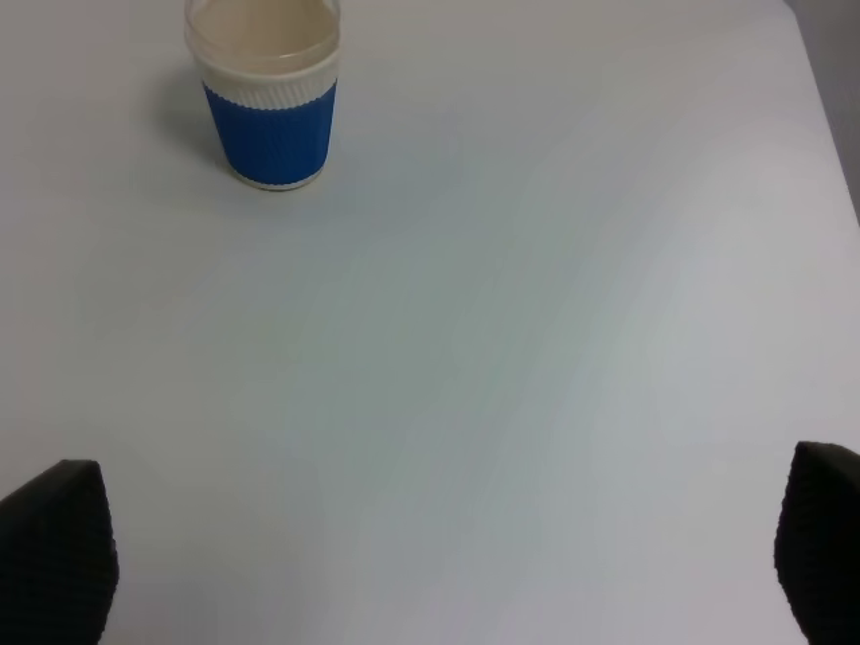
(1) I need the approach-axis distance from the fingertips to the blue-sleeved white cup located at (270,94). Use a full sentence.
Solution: Depth-wise, along the approach, the blue-sleeved white cup located at (270,94) lies in front of the fingers by 23.3 centimetres.
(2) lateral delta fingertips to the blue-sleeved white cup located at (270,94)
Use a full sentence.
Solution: The lateral offset of the blue-sleeved white cup located at (270,94) from the gripper fingertips is 5.9 centimetres to the left.
